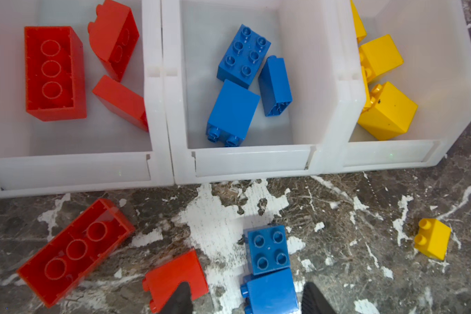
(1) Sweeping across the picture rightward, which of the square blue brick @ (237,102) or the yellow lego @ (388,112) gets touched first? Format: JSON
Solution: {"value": "the square blue brick"}
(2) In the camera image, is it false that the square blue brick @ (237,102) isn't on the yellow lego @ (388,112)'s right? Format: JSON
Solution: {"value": "no"}
